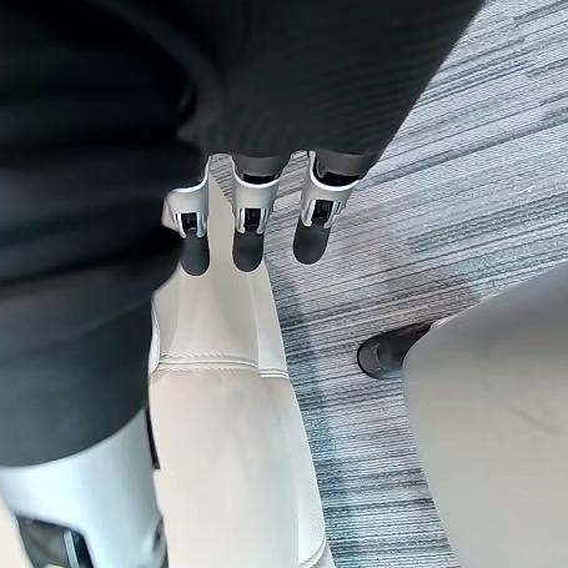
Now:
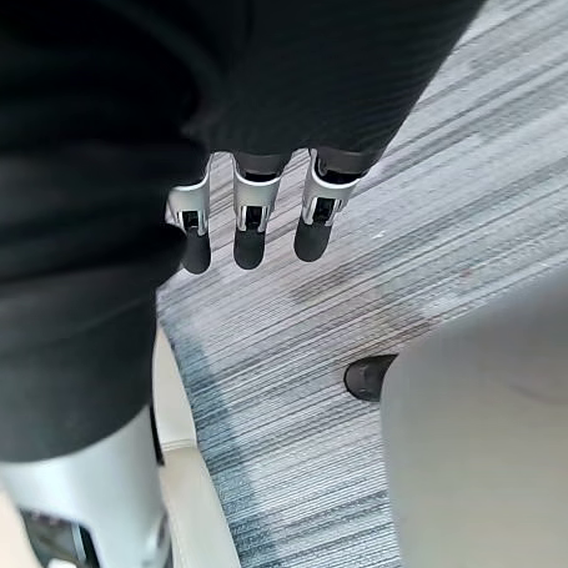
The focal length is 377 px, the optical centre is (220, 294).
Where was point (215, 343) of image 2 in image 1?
[307, 282]
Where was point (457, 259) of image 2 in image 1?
out of view
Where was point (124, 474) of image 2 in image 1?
on the gripper
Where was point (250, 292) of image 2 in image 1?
[357, 233]
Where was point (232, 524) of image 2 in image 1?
hidden
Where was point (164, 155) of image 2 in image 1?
on the gripper
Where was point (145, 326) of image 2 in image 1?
on the gripper
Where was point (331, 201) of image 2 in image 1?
on the gripper
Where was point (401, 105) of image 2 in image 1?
on the gripper
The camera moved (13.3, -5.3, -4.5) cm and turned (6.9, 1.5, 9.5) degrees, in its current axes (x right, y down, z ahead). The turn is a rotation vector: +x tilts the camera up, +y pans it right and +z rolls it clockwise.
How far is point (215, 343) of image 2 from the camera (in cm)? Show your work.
In image 1: (307, 282)
Lens distortion: small
Corrected for the turn = (307, 282) rotated by (-6.9, -1.5, -9.5) degrees = (297, 314)
Shift in x = 297 - 215 = 82 px
Pixels from centre = 297 - 220 = 77 px
Depth = (focal length × move right - pixels from centre × move ahead) / shift = (377 × 13.3 - 77 × (-4.5)) / 82 = (5014.1 - (-346.5)) / 82 = 5360.6 / 82 = 65.4 cm
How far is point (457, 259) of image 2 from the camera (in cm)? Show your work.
In image 1: out of view, so can't triangulate
Estimated depth ≈ 54.7 cm
